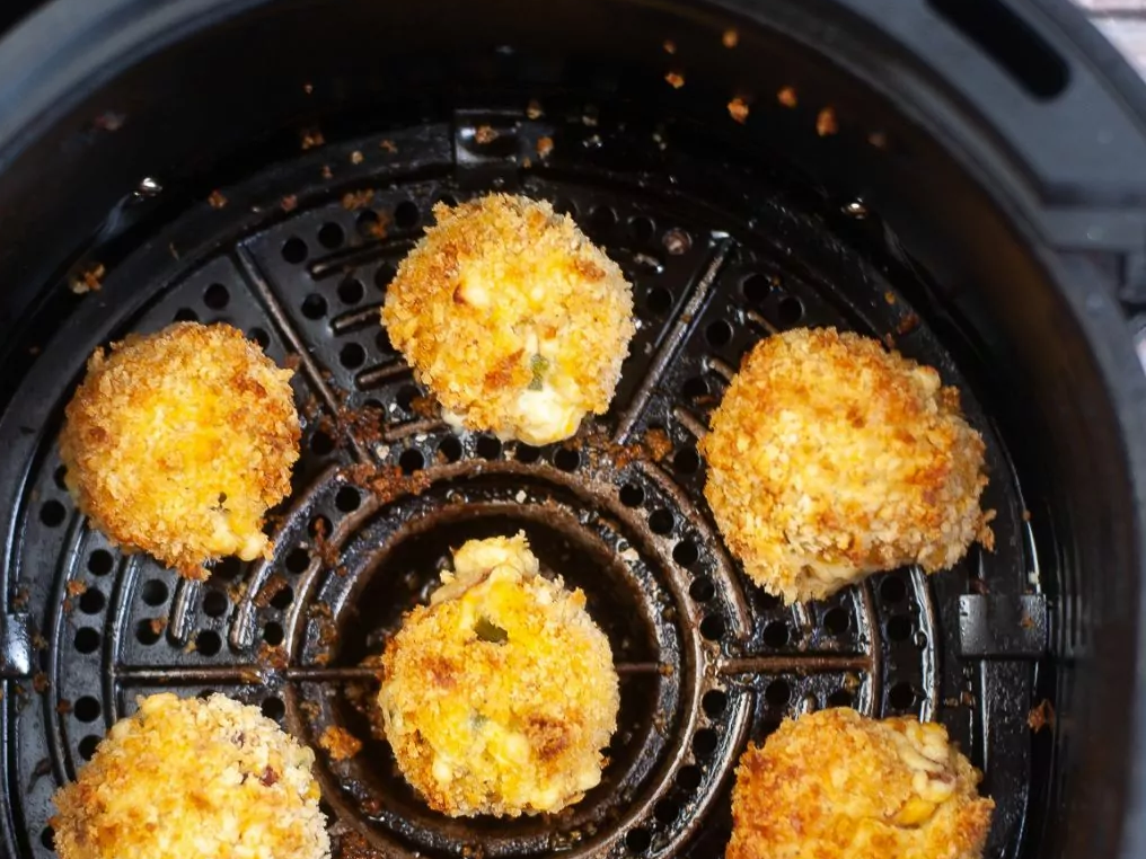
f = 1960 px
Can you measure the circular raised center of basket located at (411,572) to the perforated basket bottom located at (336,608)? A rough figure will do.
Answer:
15 mm
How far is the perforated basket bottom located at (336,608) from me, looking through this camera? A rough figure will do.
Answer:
341 mm
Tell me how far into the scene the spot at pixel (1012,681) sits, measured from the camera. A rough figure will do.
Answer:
327 mm
